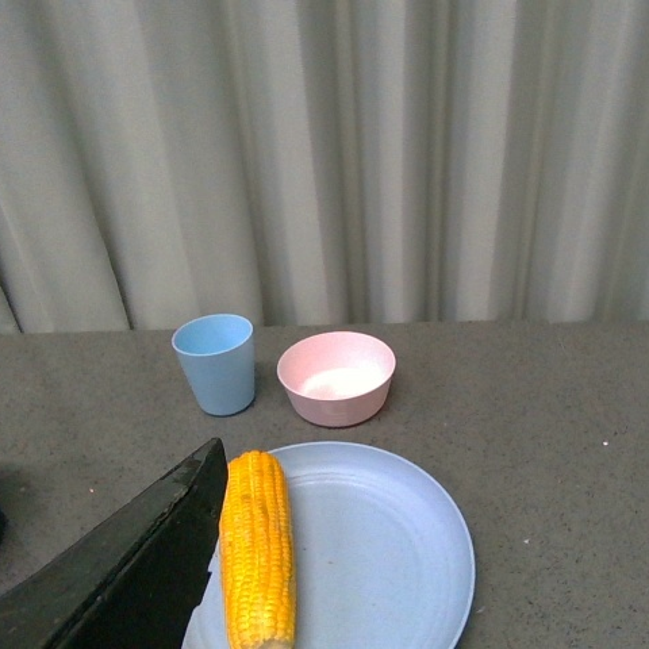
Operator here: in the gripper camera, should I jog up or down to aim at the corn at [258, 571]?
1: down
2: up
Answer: 1: down
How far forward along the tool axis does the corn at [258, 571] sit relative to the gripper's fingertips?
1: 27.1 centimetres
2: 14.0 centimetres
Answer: 2: 14.0 centimetres
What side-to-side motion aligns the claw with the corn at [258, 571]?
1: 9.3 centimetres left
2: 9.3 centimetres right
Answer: 1: 9.3 centimetres left
